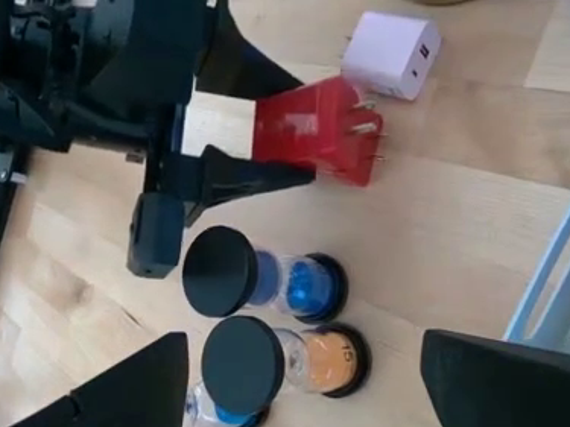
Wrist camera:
### How about the red block at (316, 120), does it exceed 7 centimeters across? Reply YES or NO.
NO

### How long is the red block at (316, 120) physically, in centimeters? Just the number.
7.7

### Could you estimate how far the red block at (316, 120) is from the camera, in centimeters? Just the number.
27.3

